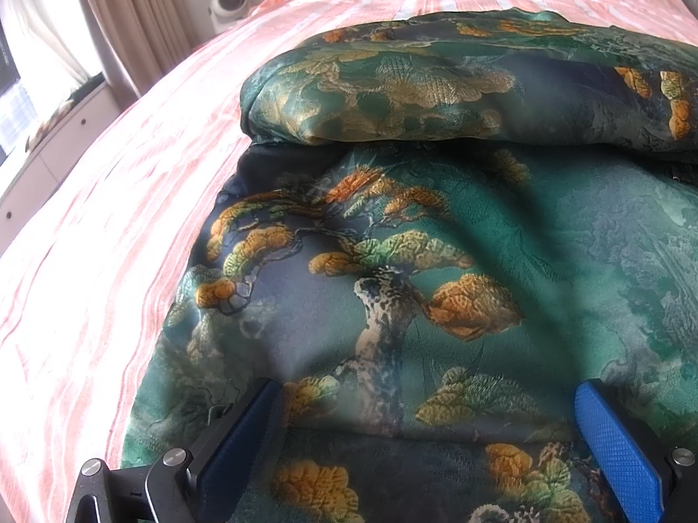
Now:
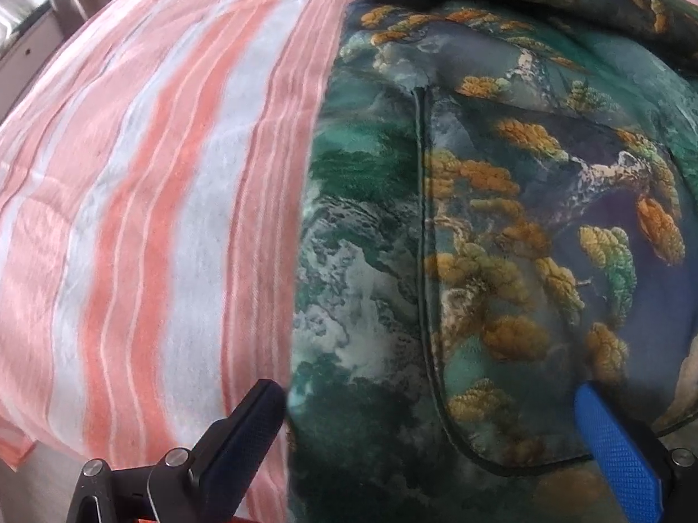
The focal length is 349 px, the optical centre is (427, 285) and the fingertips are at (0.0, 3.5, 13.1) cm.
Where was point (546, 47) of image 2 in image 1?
[445, 250]
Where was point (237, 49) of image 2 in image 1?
[142, 241]
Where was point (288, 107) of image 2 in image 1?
[147, 349]
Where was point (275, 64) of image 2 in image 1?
[153, 279]
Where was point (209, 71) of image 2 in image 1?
[116, 271]
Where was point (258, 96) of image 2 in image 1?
[136, 324]
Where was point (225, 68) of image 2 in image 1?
[124, 274]
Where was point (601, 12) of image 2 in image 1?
[563, 128]
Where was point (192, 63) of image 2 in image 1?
[115, 249]
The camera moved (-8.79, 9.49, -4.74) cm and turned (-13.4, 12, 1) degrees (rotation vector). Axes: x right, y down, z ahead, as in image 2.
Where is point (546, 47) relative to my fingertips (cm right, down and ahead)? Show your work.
Same point in image 1: (445, 250)
Lens distortion: too large to triangulate
Depth: about 15.3 cm
Right of the camera: about 6.6 cm
Down from the camera: about -13.3 cm
From the fingertips = (right, down, depth) - fingertips = (6.6, -13.3, 15.3) - (0.0, 3.5, 13.1) = (6.6, -16.8, 2.2) cm
If I closed now, would that point be between the fingertips? no
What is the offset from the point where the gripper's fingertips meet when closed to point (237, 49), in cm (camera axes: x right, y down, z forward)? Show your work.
Same point in image 1: (142, 241)
Lens distortion: too large to triangulate
Depth: about 16.2 cm
Right of the camera: about -12.4 cm
Down from the camera: about -15.3 cm
From the fingertips = (right, down, depth) - fingertips = (-12.4, -15.3, 16.2) - (0.0, 3.5, 13.1) = (-12.4, -18.8, 3.1) cm
If I closed now, would that point be between the fingertips? no
